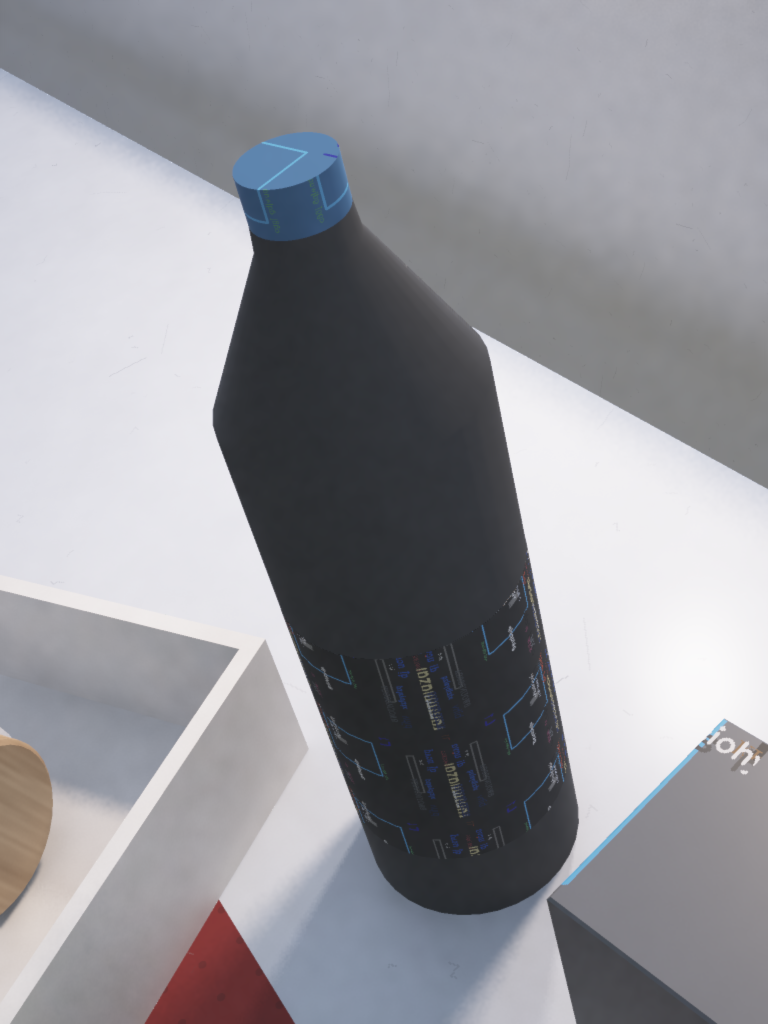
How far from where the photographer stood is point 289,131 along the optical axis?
3.554 ft

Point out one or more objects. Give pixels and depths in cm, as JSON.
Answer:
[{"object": "bottle", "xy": [394, 541], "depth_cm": 41.7}]

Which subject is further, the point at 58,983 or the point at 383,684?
the point at 58,983

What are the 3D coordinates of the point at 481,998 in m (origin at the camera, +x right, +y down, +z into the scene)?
(0.037, 0.183, 0.528)

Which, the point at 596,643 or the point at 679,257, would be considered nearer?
the point at 596,643

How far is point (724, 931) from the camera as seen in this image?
31.9cm

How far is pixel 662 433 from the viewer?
29.07 inches

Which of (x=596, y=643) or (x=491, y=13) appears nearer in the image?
(x=596, y=643)

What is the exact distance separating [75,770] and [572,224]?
1.437 feet

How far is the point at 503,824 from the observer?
0.519 metres

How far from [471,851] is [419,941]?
0.052m

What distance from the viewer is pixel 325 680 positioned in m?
0.477

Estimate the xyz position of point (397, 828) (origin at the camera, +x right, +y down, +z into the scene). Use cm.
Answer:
(0.5, 11.8, 52.4)

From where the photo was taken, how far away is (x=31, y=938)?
585 mm

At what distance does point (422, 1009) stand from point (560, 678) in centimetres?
16.6

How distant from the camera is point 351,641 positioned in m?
0.450

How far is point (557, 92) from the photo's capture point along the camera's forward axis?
2.588 feet

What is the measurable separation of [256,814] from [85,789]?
0.090 m
